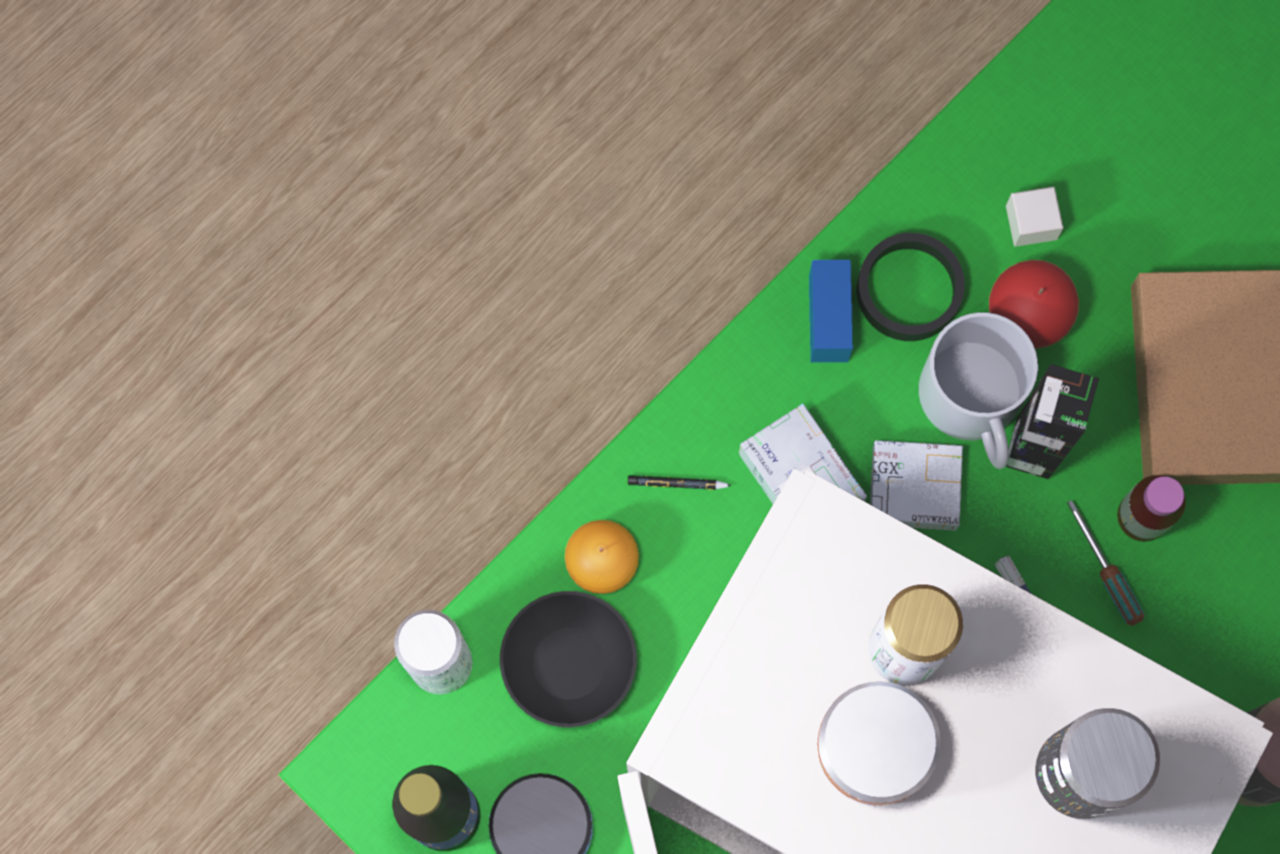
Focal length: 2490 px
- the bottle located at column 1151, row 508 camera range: 2.04 metres
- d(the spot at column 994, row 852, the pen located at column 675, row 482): 0.50 metres
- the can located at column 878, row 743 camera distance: 1.73 metres
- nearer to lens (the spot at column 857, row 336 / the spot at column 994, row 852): the spot at column 994, row 852
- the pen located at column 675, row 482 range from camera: 2.13 metres
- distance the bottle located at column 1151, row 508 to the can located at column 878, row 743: 0.43 metres
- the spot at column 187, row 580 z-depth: 2.90 metres
